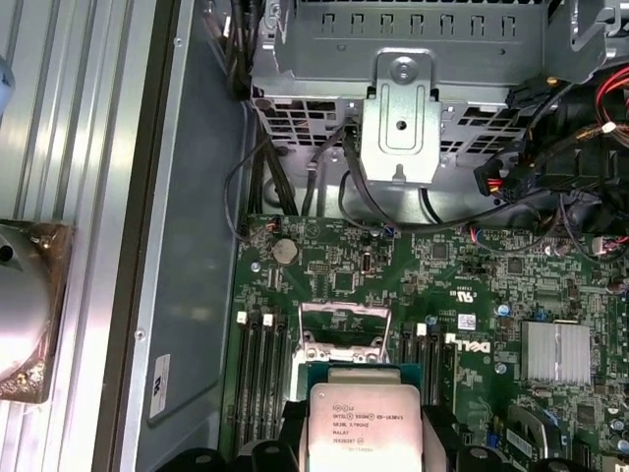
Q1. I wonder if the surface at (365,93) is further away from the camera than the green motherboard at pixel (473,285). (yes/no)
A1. No

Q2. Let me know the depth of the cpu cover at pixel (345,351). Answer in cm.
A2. Somewhere near 29.4 cm.

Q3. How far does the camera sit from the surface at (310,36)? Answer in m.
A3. 0.251 m, roughly.

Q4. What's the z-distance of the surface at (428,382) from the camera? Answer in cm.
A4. That's 29.3 cm.

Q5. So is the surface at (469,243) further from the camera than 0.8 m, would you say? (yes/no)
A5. No

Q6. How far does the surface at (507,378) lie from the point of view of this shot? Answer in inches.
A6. Looks like 11.5 in.

